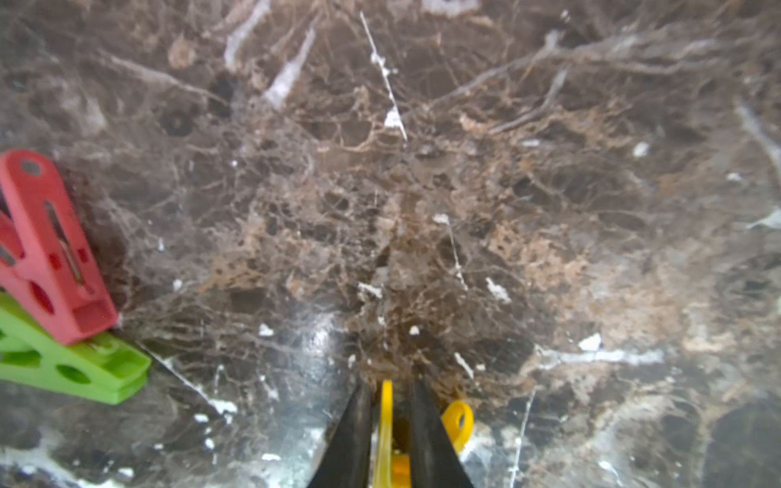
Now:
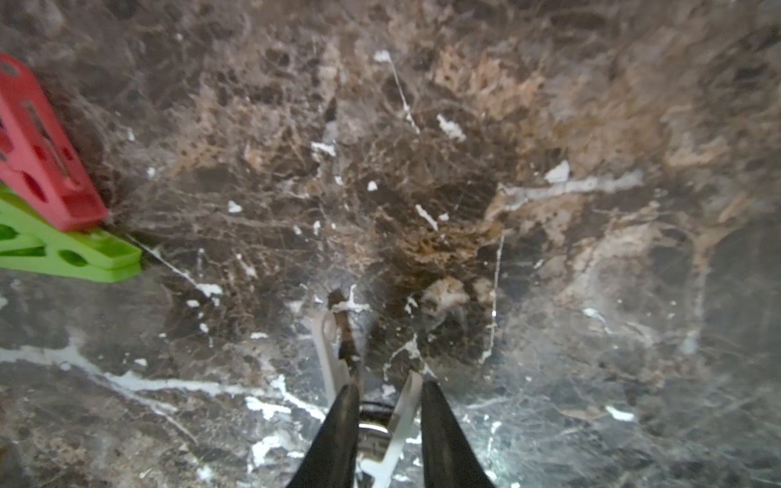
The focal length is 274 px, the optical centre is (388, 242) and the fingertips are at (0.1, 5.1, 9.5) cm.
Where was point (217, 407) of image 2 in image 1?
out of view
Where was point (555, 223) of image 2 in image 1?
[583, 385]
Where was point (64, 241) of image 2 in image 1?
[65, 355]
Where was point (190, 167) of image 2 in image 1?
[223, 286]
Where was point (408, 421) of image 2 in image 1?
out of view
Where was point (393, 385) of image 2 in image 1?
out of view
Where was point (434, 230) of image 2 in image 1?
[469, 378]
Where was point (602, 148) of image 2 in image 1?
[631, 327]
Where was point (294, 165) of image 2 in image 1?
[337, 300]
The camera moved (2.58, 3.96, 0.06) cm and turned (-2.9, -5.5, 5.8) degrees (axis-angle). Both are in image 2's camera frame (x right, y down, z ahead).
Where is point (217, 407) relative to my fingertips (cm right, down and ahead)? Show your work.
Same point in image 1: out of view, so can't triangulate
Estimated depth ≈ 12.3 cm
Right of the camera ≈ -7.7 cm
Down from the camera ≈ 6.9 cm
From the fingertips = (right, down, depth) - fingertips = (-7.7, 6.9, 12.3) - (0.1, 5.1, 9.5) = (-7.8, 1.8, 2.8) cm
Between the fingers? no
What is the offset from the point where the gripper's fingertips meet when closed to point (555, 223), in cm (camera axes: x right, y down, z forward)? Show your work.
Same point in image 1: (583, 385)
Lens distortion: small, but non-square pixels can throw off triangulation
Estimated depth ≈ 8.8 cm
Right of the camera = (x - centre x) * depth / focal length = (555 - 388) * 8.8 / 274 = 5.4 cm
Down from the camera = (y - centre y) * depth / focal length = (223 - 242) * 8.8 / 274 = -0.6 cm
From the fingertips = (right, down, depth) - fingertips = (5.4, -0.6, 8.8) - (0.1, 5.1, 9.5) = (5.3, -5.7, -0.7) cm
Between the fingers? no
